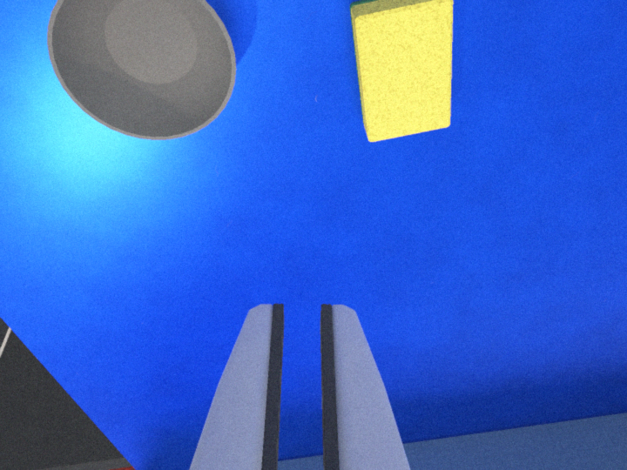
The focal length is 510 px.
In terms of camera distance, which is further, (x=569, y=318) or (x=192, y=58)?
(x=569, y=318)

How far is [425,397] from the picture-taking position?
78.6 cm

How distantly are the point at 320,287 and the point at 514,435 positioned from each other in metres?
0.547

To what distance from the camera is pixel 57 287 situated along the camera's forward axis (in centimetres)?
53.7

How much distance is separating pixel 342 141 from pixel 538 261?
0.294 meters

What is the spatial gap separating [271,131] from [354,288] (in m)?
0.231

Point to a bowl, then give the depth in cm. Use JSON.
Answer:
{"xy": [143, 63], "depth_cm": 37.5}

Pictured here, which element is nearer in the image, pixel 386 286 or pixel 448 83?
pixel 448 83

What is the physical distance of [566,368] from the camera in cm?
76.6

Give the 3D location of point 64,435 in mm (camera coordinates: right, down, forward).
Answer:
(-731, 590, 1494)

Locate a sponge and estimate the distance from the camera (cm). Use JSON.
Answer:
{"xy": [403, 64], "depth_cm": 36.8}

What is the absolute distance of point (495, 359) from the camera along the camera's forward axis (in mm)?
728

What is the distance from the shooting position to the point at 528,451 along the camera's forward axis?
0.868 metres

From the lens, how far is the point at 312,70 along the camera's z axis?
1.300 feet

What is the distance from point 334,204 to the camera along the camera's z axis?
494mm

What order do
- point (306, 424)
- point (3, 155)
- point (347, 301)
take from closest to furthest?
point (3, 155) < point (347, 301) < point (306, 424)

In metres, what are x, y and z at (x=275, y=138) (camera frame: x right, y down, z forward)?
(-0.032, -0.083, 0.436)

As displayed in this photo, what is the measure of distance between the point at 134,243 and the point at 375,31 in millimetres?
307

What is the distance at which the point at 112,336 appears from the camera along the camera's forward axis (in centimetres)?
60.4
